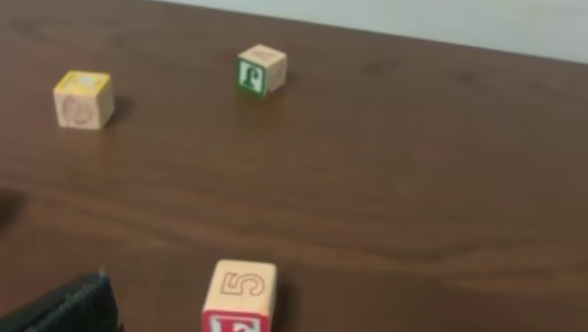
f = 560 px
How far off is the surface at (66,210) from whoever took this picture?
35.7 centimetres or so.
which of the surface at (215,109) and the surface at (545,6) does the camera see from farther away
The farther one is the surface at (545,6).
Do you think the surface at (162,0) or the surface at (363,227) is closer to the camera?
The surface at (363,227) is nearer the lens.
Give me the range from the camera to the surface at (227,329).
Somewhere near 27.5 centimetres.
